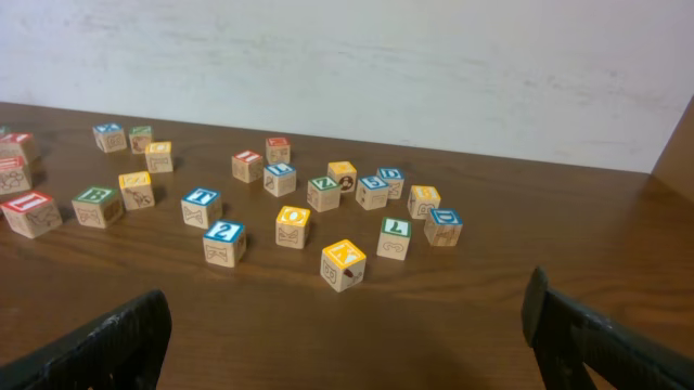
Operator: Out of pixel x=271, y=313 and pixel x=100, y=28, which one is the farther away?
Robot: pixel x=100, y=28
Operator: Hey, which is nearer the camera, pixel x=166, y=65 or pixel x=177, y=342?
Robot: pixel x=177, y=342
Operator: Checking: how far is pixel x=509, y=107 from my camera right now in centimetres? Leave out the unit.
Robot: 58.1
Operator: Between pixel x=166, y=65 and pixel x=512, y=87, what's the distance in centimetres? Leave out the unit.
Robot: 56.0
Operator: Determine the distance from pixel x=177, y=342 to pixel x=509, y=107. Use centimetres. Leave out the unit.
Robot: 57.1
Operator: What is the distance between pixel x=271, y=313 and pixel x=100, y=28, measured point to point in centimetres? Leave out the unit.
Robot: 54.1
